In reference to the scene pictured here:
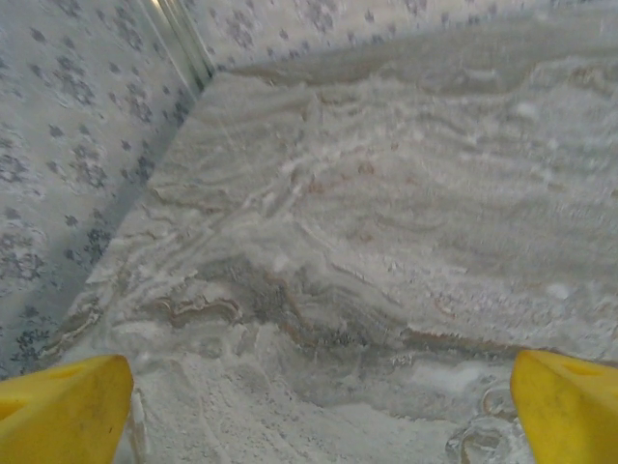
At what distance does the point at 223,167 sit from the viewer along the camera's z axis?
380 millimetres

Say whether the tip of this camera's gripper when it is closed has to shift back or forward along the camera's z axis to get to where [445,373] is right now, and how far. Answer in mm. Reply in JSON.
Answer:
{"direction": "forward", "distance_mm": 109}

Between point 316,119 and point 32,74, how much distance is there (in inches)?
10.46

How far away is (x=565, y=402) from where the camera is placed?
74 mm

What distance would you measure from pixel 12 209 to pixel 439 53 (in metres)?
0.44

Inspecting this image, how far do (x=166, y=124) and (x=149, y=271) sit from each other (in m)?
0.28

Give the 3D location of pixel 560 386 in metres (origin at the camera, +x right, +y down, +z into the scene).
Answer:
(0.050, 0.031, 0.075)

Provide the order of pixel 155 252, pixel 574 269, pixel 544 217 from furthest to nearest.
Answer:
pixel 155 252
pixel 544 217
pixel 574 269

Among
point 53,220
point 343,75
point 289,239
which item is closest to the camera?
point 289,239

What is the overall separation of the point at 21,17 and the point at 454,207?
40.7cm

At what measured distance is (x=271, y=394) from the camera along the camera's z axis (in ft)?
0.73

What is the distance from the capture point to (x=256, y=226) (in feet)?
1.03

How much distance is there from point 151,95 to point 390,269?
1.329ft

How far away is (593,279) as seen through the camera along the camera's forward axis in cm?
21.1

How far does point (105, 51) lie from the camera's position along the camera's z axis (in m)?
0.42

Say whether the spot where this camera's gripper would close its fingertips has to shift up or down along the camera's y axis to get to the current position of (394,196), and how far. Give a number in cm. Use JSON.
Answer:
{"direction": "up", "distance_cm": 6.3}

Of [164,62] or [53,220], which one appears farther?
[164,62]

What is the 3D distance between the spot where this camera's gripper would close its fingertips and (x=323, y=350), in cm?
14.2

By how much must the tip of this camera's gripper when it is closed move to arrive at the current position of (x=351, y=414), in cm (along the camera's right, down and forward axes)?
(1.9, 6.3, 11.0)

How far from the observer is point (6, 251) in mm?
318

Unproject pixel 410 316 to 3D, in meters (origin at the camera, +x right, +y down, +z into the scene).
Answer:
(0.059, 0.051, 0.228)

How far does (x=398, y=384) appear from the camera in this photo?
20.6cm

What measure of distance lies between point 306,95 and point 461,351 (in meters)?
0.32

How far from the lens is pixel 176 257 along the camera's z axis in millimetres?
316

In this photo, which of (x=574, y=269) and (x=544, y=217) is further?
(x=544, y=217)

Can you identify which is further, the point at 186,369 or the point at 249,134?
the point at 249,134

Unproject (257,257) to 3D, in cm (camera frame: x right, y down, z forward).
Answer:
(-4.3, 1.9, 29.2)
